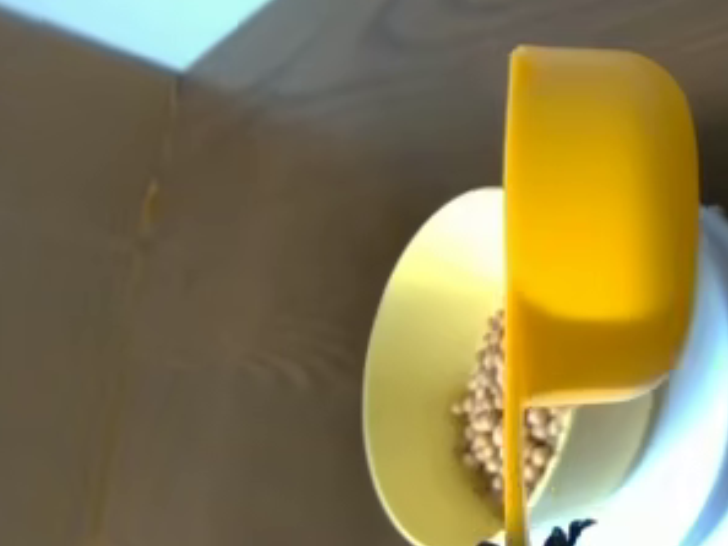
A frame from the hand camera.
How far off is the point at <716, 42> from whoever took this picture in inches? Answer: 11.6 inches.
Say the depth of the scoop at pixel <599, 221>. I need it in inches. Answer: 4.2 inches.
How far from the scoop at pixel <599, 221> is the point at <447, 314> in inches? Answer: 7.9 inches.
